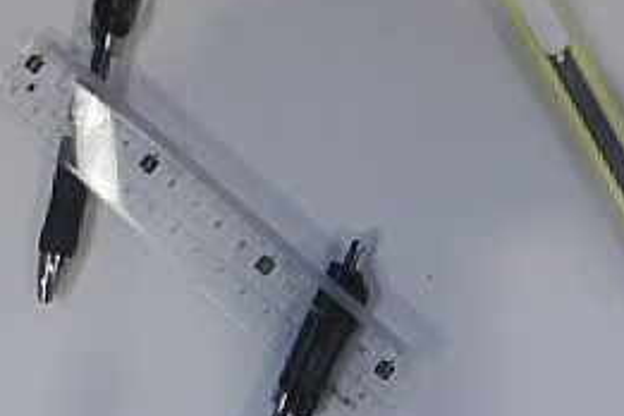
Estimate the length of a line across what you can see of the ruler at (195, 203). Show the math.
Actual size ≈ 16.3 cm
Edges: (24, 48), (401, 391)
Size in pixels = √((401 - 24)² + (391 - 48)²) = 510 px
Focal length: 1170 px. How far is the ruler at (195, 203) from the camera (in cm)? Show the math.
Depth = focal length × actual size / size in pixels = 1170 × 16.3 / 510 = 37.4 cm
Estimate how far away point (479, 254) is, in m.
0.37
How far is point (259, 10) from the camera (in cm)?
38.1
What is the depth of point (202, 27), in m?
0.38
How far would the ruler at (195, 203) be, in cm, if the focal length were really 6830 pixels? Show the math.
Depth = focal length × actual size / size in pixels = 6830 × 16.3 / 510 = 218.3 cm
